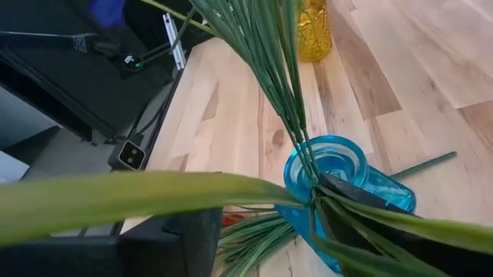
The range from the camera to the vase at <313, 26> is 37.6 cm.
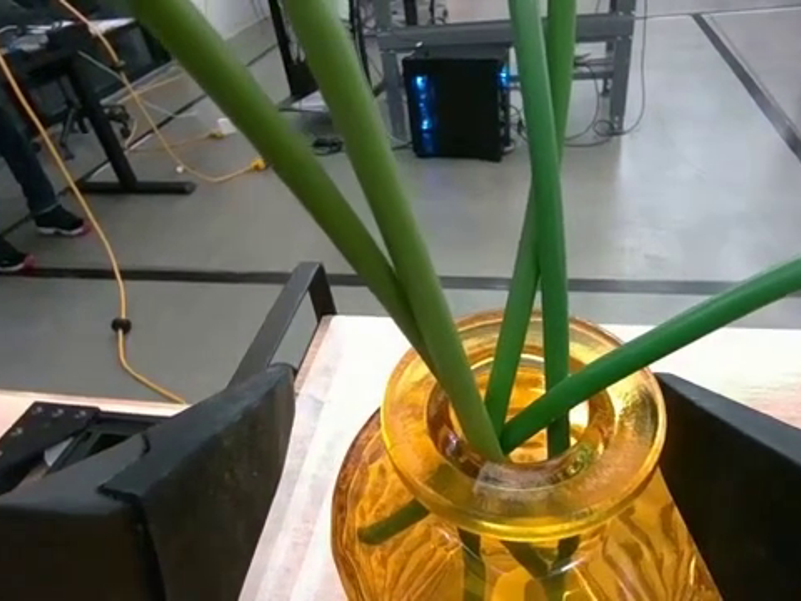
The range from the camera to the vase at <461, 526> is 8.4 cm.
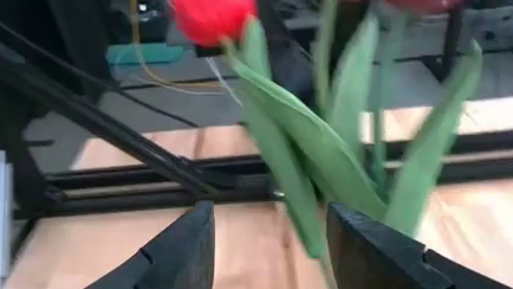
The range from the camera to the long leaf at <352, 85> is 17.2 cm.
